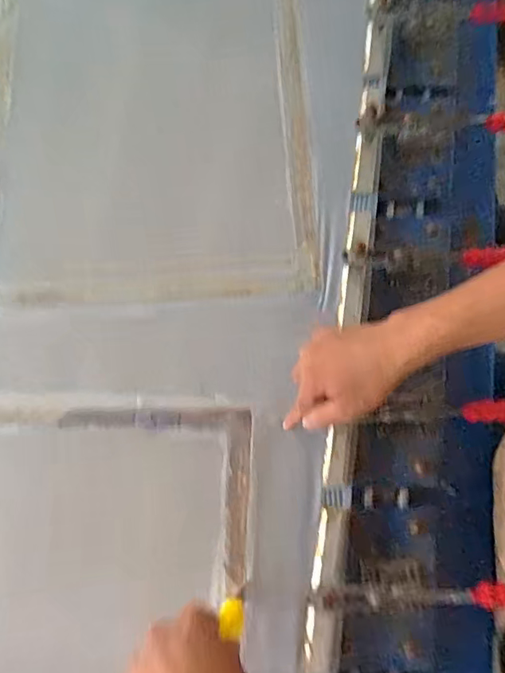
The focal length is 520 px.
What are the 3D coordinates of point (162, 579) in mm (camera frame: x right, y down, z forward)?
(-108, 293, 636)

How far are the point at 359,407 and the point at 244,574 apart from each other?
20.5 cm

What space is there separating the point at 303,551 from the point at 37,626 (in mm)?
313

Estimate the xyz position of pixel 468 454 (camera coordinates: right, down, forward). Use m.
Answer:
(0.228, 0.124, 0.543)

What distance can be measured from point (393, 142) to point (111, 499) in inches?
21.82

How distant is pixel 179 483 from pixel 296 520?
18.2cm

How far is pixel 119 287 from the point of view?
597 mm

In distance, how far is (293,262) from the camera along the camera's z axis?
60.5cm

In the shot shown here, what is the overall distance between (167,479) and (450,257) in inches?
16.74

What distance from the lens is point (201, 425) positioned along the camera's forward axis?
0.560 m

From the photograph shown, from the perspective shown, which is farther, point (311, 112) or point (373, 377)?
point (311, 112)

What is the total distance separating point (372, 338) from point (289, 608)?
10.78 inches

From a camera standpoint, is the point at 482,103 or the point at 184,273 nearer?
the point at 184,273

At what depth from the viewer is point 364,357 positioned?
456 millimetres

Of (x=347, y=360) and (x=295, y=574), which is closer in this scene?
(x=347, y=360)

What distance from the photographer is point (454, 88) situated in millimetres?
704

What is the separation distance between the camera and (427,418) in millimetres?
544

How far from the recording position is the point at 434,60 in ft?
2.304

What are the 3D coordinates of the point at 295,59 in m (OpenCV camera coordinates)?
(0.089, -0.562, 1.058)

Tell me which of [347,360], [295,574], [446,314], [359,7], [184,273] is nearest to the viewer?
[446,314]

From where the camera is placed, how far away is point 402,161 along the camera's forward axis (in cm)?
63.8

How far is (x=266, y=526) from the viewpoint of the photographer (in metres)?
0.530

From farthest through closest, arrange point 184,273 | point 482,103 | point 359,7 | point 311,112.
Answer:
point 311,112, point 359,7, point 482,103, point 184,273
